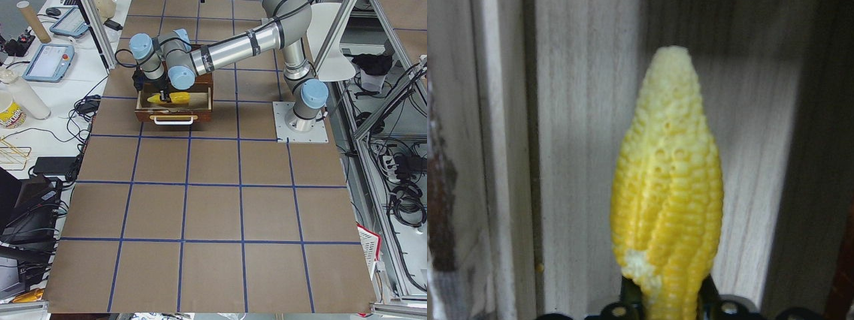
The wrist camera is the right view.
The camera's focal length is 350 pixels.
Need the closer of the corn seen at (668, 199) and the surface at (524, 55) to the camera.
the corn seen at (668, 199)
Need the closer of the surface at (546, 25) and the surface at (828, 252) to the camera.
the surface at (546, 25)
Need the closer of the surface at (704, 240) and the surface at (820, 100) to the camera.
the surface at (704, 240)
Need the closer of the surface at (749, 55) and the surface at (790, 272) to the camera.
the surface at (749, 55)
Find the real distance, not the image one, between the corn seen at (668, 199) and the surface at (524, 55).
99mm
Between the surface at (820, 100) and the surface at (790, 272), what's the distance?
104mm
Please determine how far apart the surface at (749, 55) and the surface at (704, 240) are.
97mm
